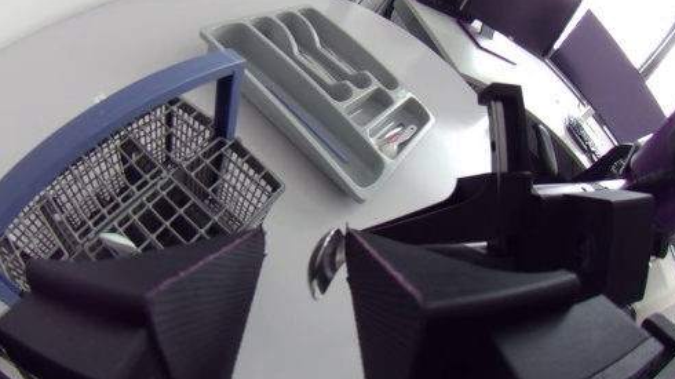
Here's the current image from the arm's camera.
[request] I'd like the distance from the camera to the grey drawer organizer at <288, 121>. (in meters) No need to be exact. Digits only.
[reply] 0.40
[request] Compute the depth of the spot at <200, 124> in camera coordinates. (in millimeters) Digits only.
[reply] 255
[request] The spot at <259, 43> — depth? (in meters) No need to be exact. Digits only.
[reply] 0.46
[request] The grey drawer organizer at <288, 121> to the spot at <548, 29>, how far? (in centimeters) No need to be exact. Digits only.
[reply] 146
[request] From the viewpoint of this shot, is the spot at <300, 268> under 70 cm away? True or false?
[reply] True.
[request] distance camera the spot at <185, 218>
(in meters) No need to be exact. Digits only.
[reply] 0.20
